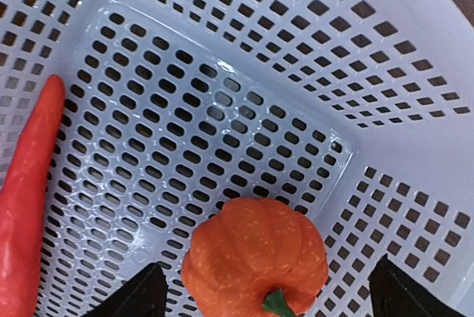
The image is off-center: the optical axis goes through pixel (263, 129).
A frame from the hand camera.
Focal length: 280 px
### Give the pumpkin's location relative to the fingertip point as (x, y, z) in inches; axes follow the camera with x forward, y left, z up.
(1.0, 0.2, -0.2)

